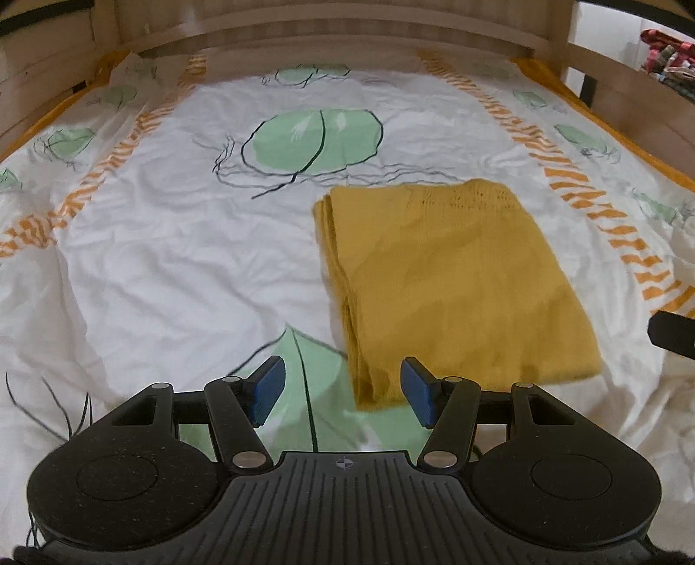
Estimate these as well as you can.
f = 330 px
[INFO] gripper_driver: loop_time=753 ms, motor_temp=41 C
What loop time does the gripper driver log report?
The log reports a loop time of 753 ms.
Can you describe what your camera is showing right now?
I see a folded mustard-yellow cloth lying on a wrinkled white sheet patterned with green leaf shapes, dark lines and orange stripes. A pale wooden frame runs around the back and sides, and my black gripper with blue-tipped fingers is in the foreground.
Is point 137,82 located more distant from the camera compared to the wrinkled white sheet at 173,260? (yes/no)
Yes.
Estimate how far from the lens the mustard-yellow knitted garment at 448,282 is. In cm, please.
22.8 cm or so.
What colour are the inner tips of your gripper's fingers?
Blue
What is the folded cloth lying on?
A patterned white sheet
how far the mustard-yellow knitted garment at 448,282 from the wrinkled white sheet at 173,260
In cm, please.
About 25.4 cm.
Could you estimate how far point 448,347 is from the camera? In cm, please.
It's roughly 19.4 cm from the lens.
